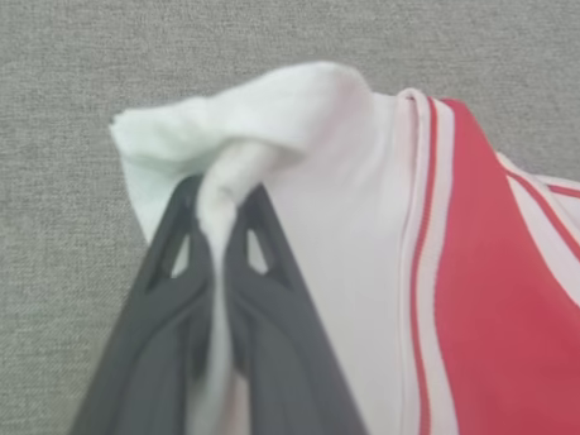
Prompt: How far is the spot at column 417, row 336 from where the picture was taken?
Response: 19.5 cm

Prompt: Would you say the spot at column 149, row 6 lies more than 50 cm from where the camera is?
Response: no

Prompt: Please tell me the depth of the spot at column 28, row 4 as seen from the camera.
Response: 23.0 cm

